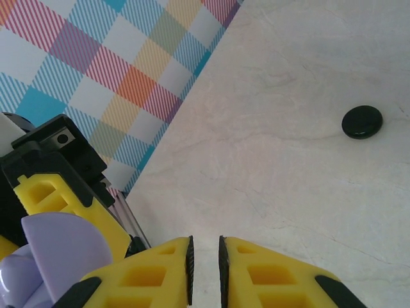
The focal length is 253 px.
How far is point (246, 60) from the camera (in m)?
0.601
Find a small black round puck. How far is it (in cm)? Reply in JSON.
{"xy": [362, 122], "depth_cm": 34.2}
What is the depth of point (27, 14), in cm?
53.2
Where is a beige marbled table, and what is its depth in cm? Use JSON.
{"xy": [288, 180], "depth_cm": 40.6}
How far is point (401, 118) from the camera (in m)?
0.327
